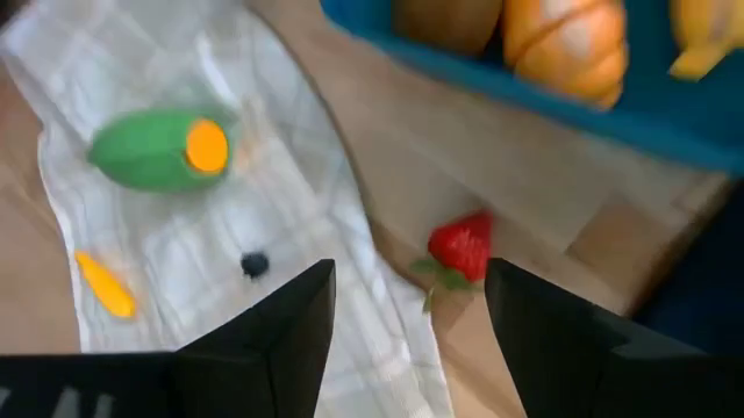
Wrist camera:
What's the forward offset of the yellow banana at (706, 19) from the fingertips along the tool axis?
6.1cm
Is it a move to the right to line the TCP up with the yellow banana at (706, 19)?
yes
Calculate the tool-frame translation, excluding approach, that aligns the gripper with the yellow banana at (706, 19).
right 11.1cm, up 7.3cm
